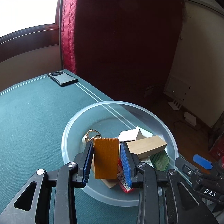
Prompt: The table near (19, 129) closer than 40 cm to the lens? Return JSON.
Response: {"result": true}

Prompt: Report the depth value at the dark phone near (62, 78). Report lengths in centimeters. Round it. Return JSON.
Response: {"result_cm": 38}

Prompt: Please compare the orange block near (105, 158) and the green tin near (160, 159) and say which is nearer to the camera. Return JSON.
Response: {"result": "orange block"}

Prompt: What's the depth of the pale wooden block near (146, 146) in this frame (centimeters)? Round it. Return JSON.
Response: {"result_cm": 15}

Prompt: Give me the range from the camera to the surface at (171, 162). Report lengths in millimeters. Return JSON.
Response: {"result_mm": 173}

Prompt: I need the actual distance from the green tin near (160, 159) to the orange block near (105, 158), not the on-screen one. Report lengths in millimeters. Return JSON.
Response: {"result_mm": 108}

